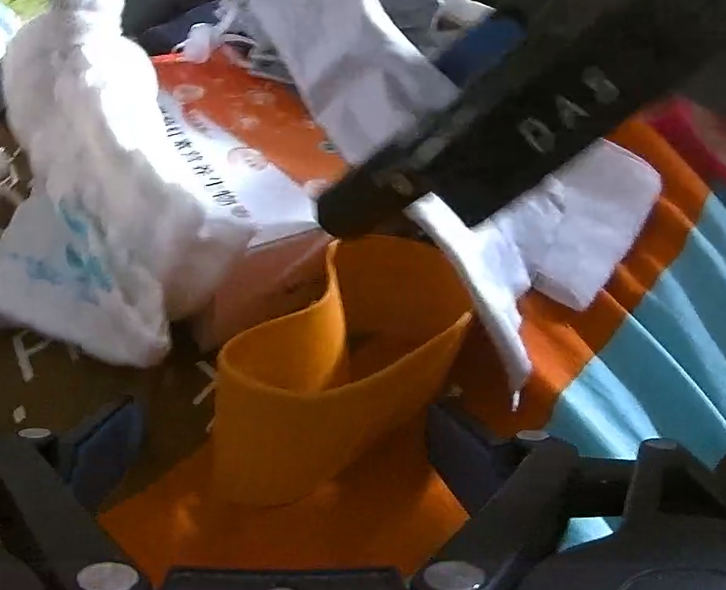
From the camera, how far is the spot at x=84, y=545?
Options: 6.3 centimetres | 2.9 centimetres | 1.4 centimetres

6.3 centimetres

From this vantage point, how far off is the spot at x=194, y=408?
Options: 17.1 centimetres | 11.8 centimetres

17.1 centimetres

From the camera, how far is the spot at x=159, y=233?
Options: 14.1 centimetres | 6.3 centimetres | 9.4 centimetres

14.1 centimetres

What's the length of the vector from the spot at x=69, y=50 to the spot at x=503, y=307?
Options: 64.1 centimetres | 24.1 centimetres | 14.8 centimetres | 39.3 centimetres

14.8 centimetres

